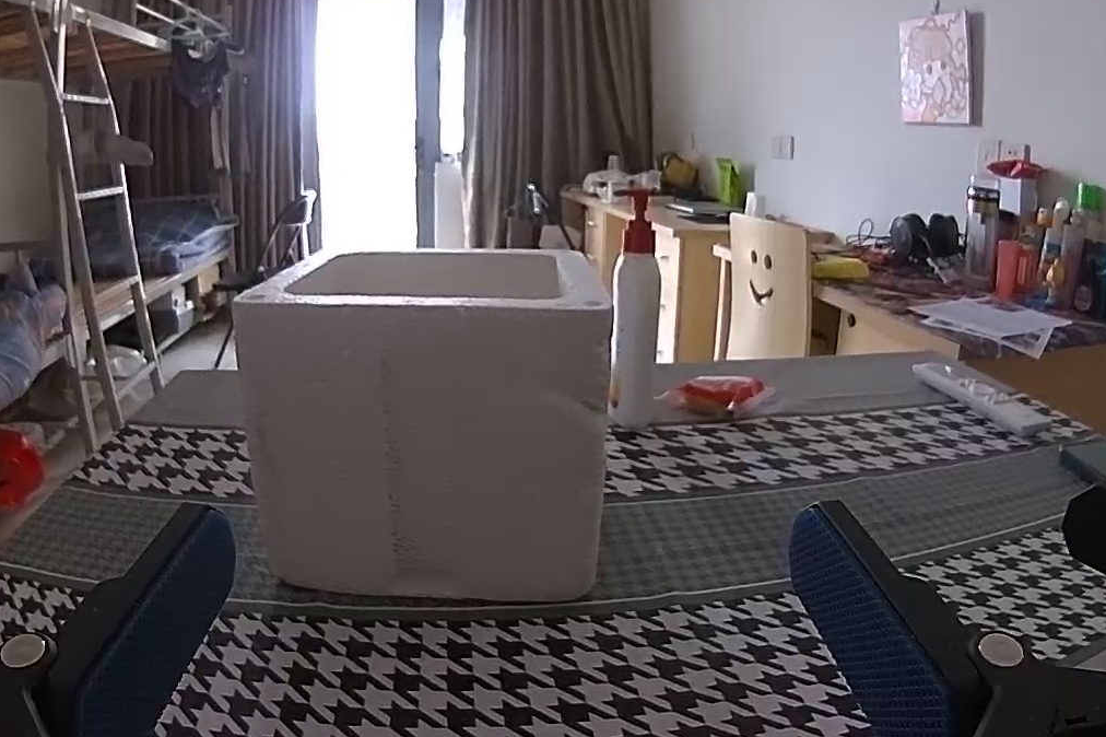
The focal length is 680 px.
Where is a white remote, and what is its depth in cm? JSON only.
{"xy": [951, 379], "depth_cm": 61.2}
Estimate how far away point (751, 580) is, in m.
0.347
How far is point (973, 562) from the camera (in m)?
0.332
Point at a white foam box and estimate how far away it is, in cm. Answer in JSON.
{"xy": [423, 395], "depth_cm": 30.6}
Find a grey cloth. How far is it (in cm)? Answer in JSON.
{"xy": [556, 89], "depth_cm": 387.7}
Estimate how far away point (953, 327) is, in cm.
88.8
